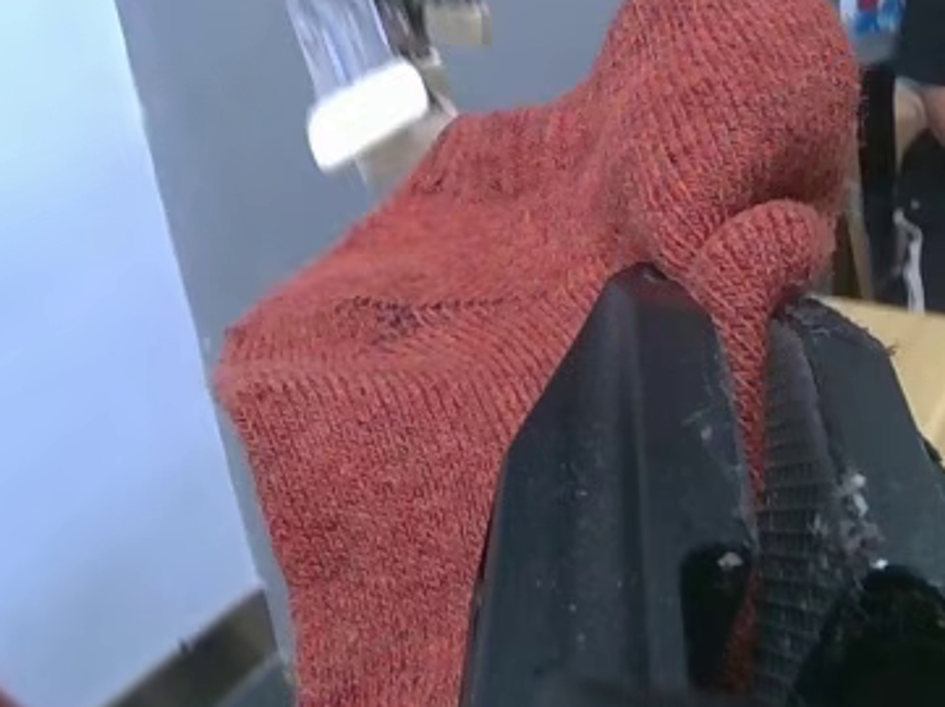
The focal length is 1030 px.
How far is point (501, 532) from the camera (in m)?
0.064
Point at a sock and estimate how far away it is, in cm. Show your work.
Location: (383, 383)
Endpoints: (295, 646), (834, 8)
Apparent size = sqrt((834 - 295)**2 + (646 - 8)**2) = 835 px
Physical size ~ 8.4 cm
Distance from the camera = focal length * physical size / apparent size = 1030 * 8.4 / 835 = 10.4 cm
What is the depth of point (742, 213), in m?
0.093
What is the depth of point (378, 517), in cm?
10.2
